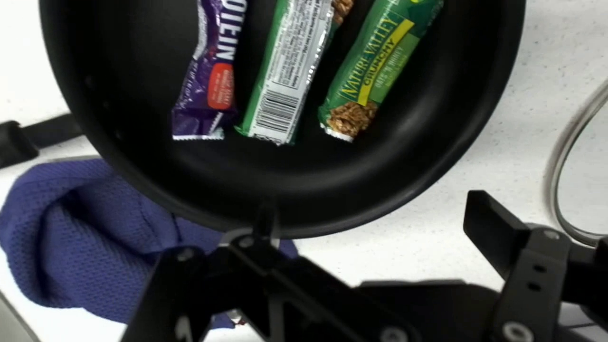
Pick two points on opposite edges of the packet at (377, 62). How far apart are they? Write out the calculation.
True size ~ 4.0 cm
Opposite edges: (352, 46), (398, 75)
Apparent size = sqrt((398 - 352)**2 + (75 - 46)**2) = 54 px
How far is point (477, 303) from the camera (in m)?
0.09
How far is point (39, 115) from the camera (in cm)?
27.0
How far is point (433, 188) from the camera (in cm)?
35.4
